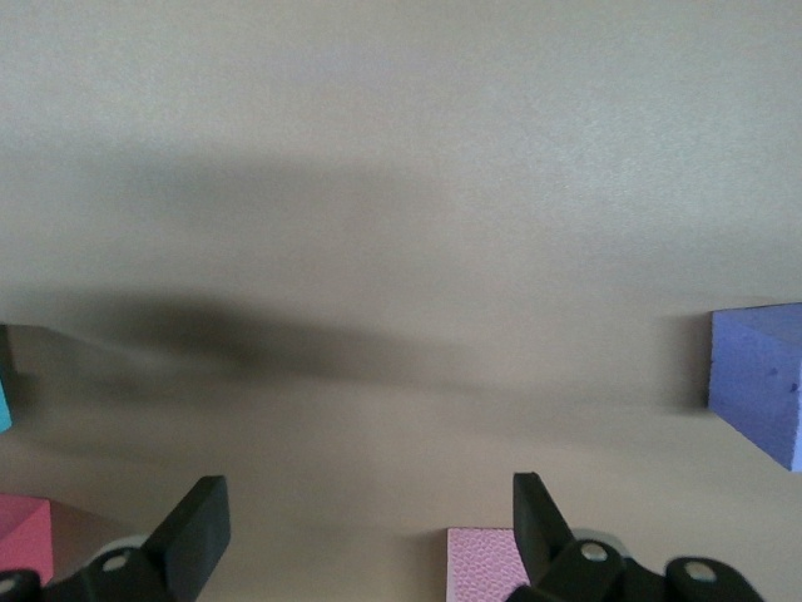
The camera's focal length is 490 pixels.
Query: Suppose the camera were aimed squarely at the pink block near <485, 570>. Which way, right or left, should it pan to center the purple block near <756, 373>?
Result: Right.
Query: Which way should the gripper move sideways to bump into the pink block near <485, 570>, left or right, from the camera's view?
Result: Right.
